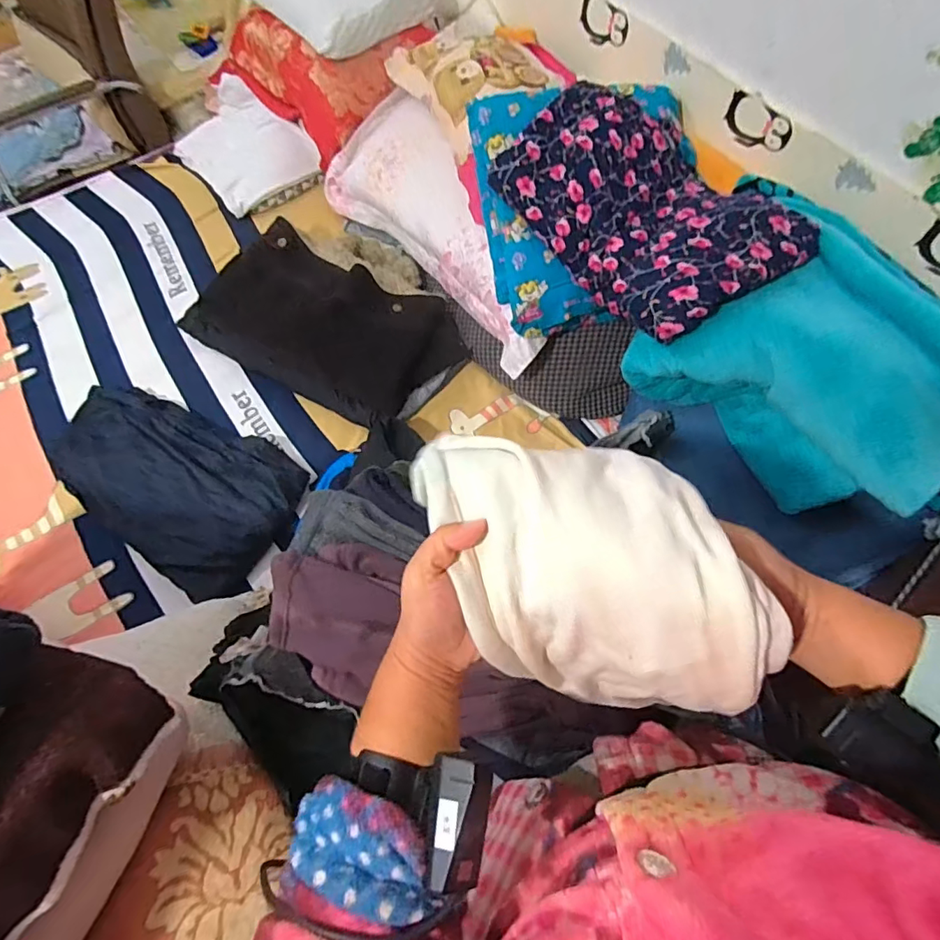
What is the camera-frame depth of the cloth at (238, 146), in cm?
140.7
